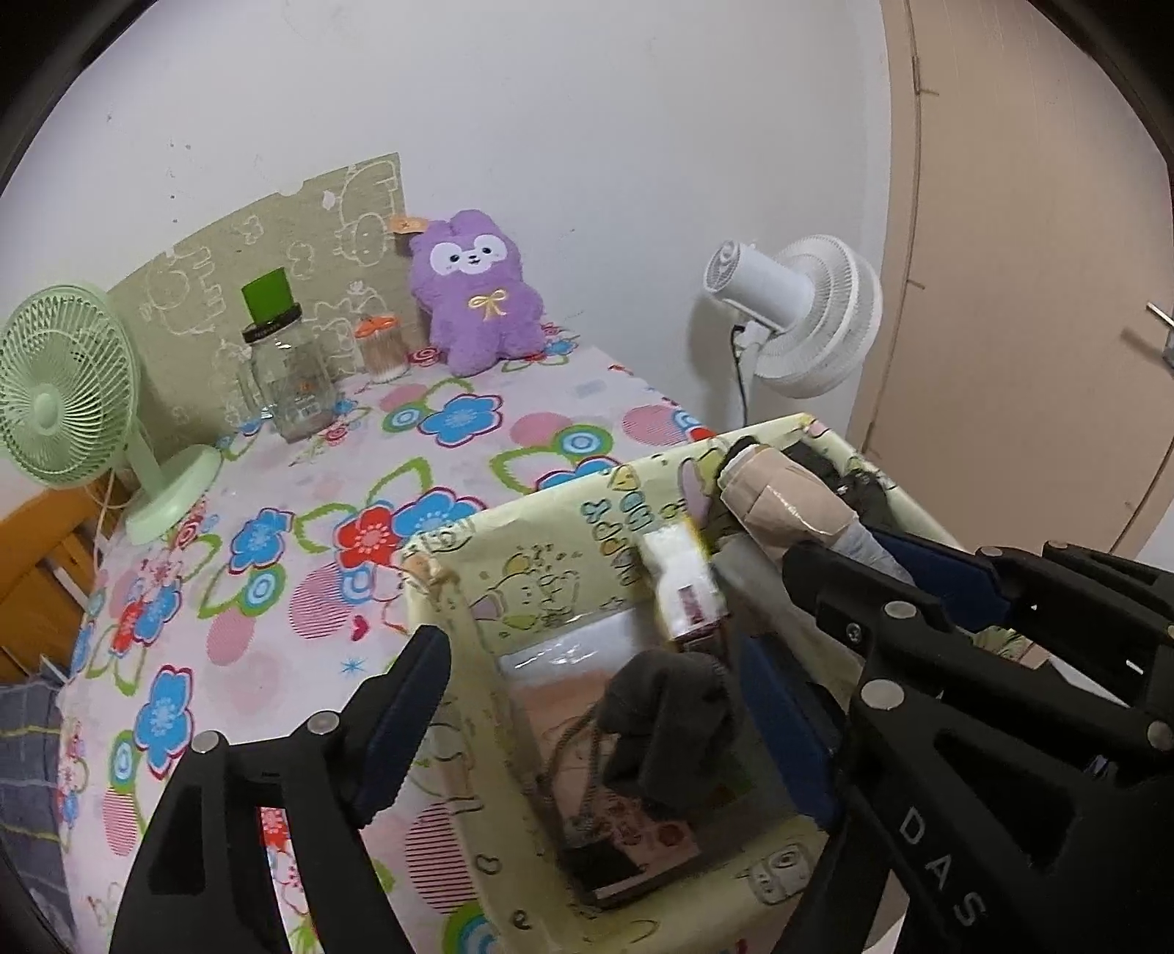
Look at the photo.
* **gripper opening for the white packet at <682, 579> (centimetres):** 2.2
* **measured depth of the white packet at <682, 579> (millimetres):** 158
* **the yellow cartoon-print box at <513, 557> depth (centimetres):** 17.6
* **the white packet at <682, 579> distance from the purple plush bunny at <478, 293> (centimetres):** 42.3
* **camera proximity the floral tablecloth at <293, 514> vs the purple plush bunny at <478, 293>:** floral tablecloth
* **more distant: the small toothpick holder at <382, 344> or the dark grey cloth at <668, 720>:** small toothpick holder
